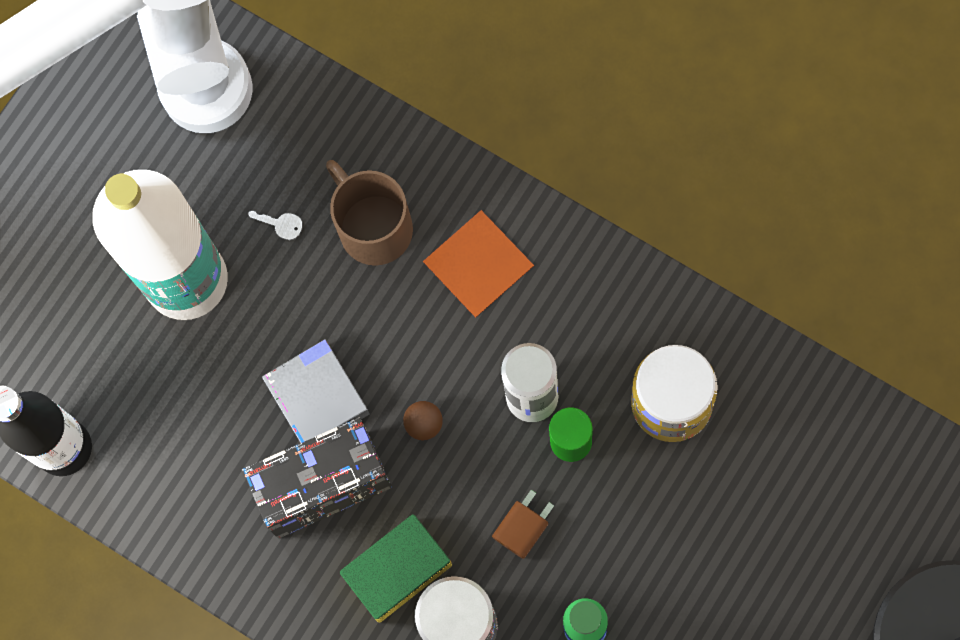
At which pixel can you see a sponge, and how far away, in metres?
(396, 568), 2.050 metres

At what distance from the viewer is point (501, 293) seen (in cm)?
214.5

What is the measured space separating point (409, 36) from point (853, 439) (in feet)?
4.391

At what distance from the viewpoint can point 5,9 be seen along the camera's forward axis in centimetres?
325.2

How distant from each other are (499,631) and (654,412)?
0.272 meters

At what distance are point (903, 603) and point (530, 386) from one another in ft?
1.401

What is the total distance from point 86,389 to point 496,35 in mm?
1250

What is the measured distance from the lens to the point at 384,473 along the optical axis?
6.662ft

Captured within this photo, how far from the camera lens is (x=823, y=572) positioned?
6.765ft

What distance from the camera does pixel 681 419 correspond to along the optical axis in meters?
2.007

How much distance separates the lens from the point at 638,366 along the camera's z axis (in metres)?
2.041

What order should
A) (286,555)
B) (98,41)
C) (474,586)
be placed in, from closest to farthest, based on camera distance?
1. (474,586)
2. (286,555)
3. (98,41)

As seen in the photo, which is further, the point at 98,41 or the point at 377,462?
the point at 98,41

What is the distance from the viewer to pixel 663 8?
319.8 centimetres

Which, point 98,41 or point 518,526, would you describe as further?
point 98,41

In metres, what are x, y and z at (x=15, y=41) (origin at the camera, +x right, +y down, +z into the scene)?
(-0.434, -0.260, 1.939)

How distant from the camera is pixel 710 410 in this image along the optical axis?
203.1 cm

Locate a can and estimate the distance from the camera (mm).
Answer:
(530, 382), 1986 mm

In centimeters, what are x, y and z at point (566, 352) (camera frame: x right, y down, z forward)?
(8.9, 3.3, 212.9)
